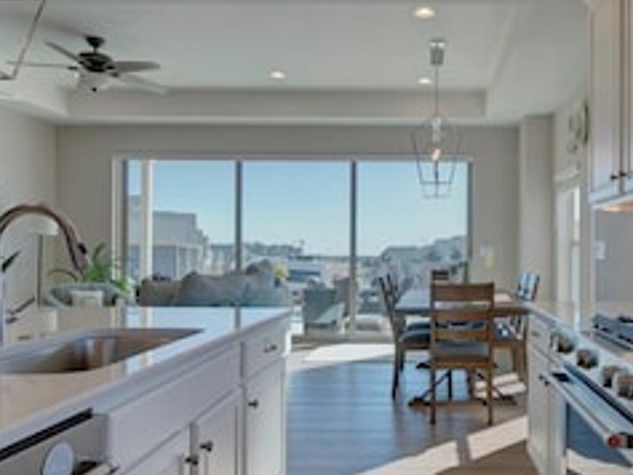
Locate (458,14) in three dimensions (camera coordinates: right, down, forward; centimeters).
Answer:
(105, -157, 426)

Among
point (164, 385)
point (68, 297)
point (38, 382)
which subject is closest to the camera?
point (38, 382)

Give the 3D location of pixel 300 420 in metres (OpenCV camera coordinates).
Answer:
(-0.04, 1.29, 4.41)

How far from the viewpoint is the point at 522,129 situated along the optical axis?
651 cm

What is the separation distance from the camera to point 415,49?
525 cm

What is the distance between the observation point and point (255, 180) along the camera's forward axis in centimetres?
792

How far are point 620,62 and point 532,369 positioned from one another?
1525 mm

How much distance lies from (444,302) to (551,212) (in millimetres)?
2629

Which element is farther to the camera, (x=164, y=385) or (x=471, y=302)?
(x=471, y=302)

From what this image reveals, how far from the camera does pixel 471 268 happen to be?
7.06m

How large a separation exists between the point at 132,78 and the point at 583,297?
4083 millimetres

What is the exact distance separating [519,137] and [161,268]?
475cm

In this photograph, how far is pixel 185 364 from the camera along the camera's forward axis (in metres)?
1.73

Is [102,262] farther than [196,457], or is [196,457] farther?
[102,262]

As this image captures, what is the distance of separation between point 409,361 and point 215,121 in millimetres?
3545

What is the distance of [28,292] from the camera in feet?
25.4

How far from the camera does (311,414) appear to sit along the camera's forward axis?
4.53 meters

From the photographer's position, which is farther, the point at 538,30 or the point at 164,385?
the point at 538,30

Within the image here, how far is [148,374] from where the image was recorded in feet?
4.90

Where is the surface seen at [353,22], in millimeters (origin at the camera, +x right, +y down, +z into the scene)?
(356, -1626, 4736)

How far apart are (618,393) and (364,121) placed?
6.01m

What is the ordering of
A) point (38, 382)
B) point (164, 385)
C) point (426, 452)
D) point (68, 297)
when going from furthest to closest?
point (68, 297) > point (426, 452) > point (164, 385) > point (38, 382)

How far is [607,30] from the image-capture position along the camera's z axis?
2.24 metres
